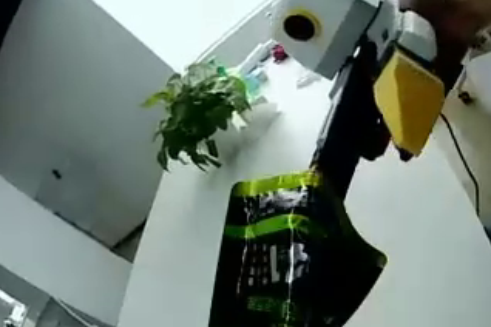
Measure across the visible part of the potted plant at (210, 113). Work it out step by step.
Physical size ≈ 32.1 cm
Edge pixels: (157, 127), (249, 104)
Size in pixels = √((249 − 157)² + (127 − 104)²) = 95 px
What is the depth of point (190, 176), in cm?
131.6
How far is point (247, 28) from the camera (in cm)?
213.1
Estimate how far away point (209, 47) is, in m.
2.270
